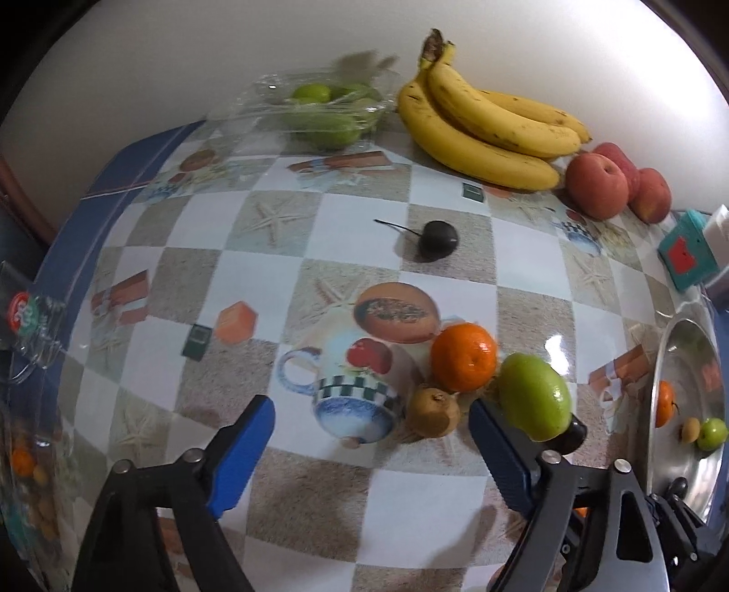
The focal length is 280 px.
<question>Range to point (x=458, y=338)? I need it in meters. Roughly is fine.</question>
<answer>Point (x=458, y=338) sits about 0.13 meters away.</answer>
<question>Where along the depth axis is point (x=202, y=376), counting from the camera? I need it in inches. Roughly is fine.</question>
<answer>About 6 inches from the camera.</answer>
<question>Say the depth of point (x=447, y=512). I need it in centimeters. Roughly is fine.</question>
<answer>Roughly 12 centimeters from the viewpoint.</answer>
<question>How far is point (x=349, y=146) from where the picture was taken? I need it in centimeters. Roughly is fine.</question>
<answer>Point (x=349, y=146) sits about 23 centimeters away.</answer>
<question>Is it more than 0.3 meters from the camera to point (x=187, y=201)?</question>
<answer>no</answer>
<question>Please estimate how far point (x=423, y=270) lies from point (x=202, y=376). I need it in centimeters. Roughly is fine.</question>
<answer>Roughly 16 centimeters in a straight line.</answer>
